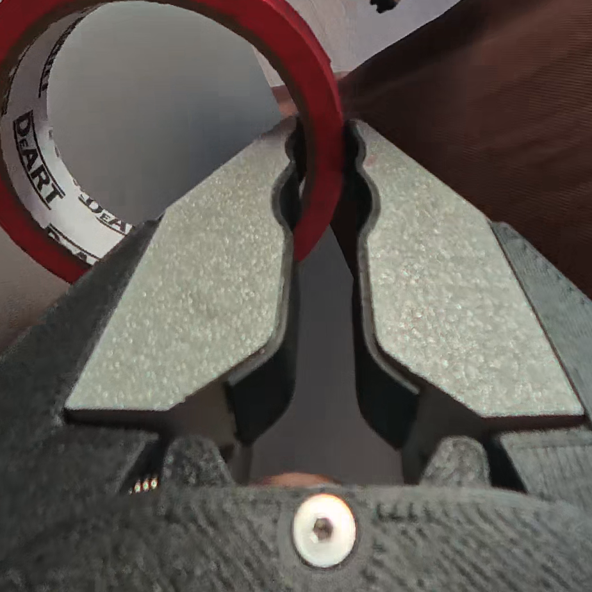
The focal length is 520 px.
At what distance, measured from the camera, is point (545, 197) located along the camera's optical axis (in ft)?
0.685

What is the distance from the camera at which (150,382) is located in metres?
0.074

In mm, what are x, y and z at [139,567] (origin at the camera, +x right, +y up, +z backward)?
(-14, -23, -56)

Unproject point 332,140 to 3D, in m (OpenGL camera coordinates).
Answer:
(0.009, 0.039, -0.124)

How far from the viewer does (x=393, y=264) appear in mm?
86

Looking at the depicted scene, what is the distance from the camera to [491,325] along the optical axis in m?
0.077

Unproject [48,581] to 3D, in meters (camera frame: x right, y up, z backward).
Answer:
(-0.022, -0.024, -0.056)

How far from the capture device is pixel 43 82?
5.45 inches

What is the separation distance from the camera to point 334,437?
228 mm

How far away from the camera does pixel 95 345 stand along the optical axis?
0.078 m

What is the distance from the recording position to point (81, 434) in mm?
70

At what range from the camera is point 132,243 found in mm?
92
